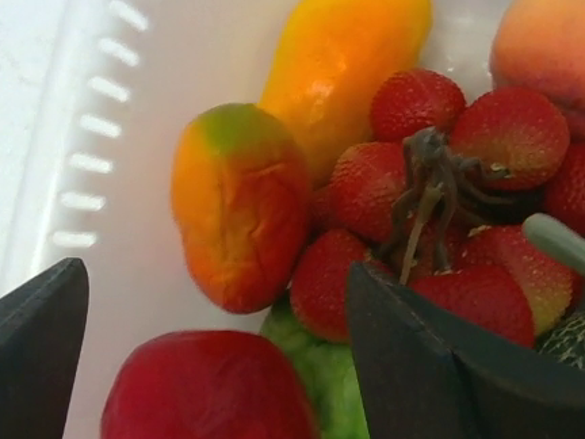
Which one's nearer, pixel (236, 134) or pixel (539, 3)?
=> pixel (236, 134)
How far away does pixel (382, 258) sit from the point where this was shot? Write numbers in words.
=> twenty-one centimetres
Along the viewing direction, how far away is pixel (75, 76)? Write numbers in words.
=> seventeen centimetres
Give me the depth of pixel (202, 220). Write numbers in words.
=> nineteen centimetres
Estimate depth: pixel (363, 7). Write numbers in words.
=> twenty-five centimetres
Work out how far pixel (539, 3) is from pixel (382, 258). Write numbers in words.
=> eleven centimetres
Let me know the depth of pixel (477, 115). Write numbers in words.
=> twenty-one centimetres
